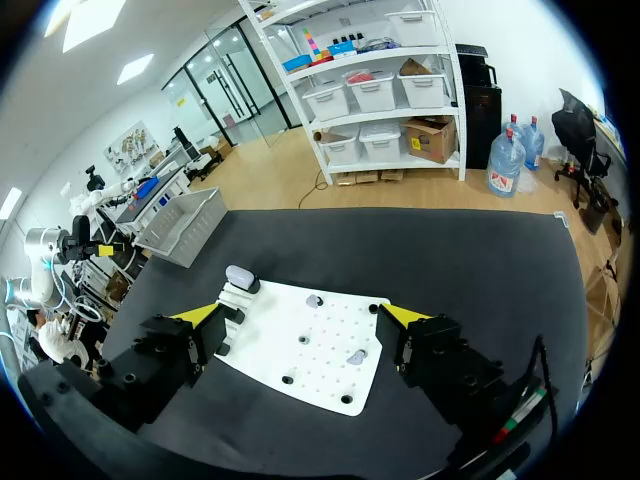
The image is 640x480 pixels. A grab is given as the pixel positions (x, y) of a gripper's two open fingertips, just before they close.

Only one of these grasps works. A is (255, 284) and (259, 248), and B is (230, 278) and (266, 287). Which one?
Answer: B

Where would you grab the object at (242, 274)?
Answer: [[239, 295], [253, 271]]

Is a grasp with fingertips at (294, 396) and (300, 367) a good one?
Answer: No

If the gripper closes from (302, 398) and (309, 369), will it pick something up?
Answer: No

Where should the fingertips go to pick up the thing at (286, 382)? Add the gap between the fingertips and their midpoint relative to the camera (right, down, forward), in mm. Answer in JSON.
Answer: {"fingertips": [[284, 390], [293, 369]], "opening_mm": 33, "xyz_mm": [-24, 188, 222]}

